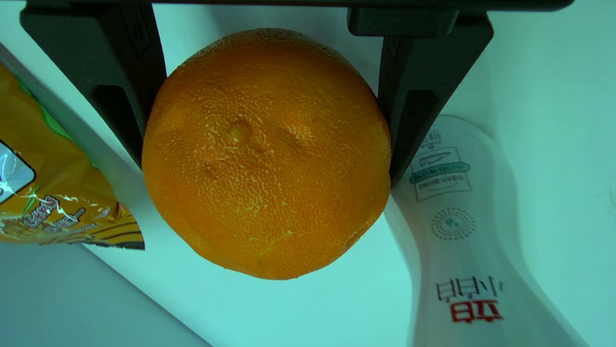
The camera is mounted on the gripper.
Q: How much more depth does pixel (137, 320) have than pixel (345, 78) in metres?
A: 0.211 metres
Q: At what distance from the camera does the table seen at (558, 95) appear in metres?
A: 0.140 metres
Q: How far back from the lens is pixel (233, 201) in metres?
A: 0.075 metres
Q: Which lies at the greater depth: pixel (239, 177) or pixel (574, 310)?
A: pixel (574, 310)
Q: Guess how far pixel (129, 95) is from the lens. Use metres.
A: 0.081 metres
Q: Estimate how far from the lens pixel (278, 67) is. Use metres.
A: 0.075 metres
